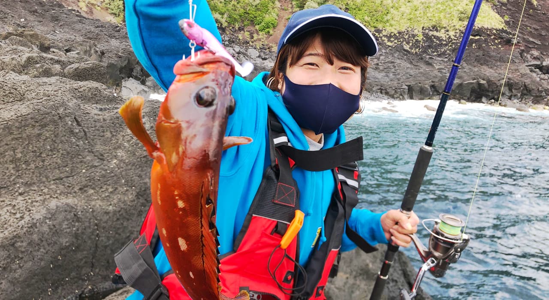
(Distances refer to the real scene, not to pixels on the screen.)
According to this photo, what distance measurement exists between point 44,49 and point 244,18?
24.5 m

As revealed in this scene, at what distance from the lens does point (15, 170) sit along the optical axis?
98.0 inches

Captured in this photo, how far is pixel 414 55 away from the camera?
1111 inches

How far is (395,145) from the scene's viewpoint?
37.4 feet

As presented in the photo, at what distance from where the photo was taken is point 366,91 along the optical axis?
71.9ft

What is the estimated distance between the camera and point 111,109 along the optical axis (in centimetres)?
354

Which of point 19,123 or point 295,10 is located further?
point 295,10

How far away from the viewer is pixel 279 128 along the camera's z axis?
165cm

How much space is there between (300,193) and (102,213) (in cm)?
210

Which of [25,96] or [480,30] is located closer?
[25,96]

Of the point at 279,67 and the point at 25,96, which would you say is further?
the point at 25,96

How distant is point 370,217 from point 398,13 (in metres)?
38.0

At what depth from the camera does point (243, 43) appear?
93.5 ft

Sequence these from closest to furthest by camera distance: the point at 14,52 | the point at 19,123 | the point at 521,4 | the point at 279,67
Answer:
1. the point at 279,67
2. the point at 19,123
3. the point at 14,52
4. the point at 521,4

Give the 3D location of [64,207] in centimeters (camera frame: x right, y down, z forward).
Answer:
(-185, 50, 252)

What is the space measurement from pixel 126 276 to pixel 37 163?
6.55 feet

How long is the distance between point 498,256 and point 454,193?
8.16 ft

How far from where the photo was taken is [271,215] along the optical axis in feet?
4.96

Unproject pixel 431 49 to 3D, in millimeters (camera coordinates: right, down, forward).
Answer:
(15955, -10252, 29141)

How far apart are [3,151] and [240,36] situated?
30.1m

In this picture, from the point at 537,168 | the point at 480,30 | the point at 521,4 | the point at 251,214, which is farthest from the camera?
the point at 521,4

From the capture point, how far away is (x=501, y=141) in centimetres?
1284

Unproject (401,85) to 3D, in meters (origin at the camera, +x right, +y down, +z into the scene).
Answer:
(10.04, -5.06, 22.66)
